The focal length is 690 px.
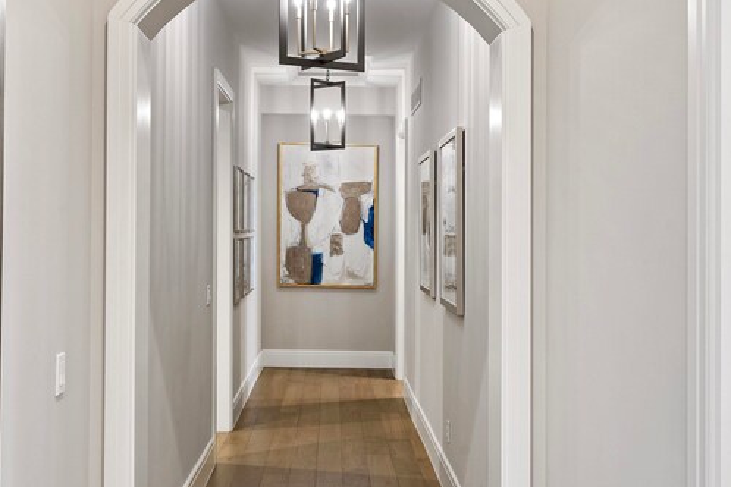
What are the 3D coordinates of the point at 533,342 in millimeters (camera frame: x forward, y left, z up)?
(2027, -485, -287)

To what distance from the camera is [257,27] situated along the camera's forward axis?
15.9ft

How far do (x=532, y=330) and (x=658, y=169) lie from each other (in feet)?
2.59

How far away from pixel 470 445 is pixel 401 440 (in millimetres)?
1603

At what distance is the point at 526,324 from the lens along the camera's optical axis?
202cm

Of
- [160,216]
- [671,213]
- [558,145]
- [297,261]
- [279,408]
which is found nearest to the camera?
[671,213]

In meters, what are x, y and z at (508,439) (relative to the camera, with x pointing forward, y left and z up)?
(2.01, -0.41, -0.56)

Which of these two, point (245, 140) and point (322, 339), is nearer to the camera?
point (245, 140)

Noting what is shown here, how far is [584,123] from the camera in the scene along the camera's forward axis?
1737mm

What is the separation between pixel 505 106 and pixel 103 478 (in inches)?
62.2

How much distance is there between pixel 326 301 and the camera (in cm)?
699

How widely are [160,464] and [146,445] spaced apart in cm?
73

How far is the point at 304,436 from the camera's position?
4606 millimetres

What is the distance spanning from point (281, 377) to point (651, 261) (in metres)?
5.38

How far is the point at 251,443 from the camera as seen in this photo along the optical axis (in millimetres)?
4419

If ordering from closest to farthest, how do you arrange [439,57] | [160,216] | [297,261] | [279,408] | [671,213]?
[671,213]
[160,216]
[439,57]
[279,408]
[297,261]

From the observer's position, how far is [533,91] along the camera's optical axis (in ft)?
6.67

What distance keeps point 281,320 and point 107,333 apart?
508 centimetres

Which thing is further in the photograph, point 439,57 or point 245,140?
point 245,140

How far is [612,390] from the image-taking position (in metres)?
1.56

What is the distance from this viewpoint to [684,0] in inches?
49.6

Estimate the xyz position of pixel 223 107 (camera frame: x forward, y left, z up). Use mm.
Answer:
(4681, 973, 932)

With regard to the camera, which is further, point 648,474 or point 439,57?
point 439,57
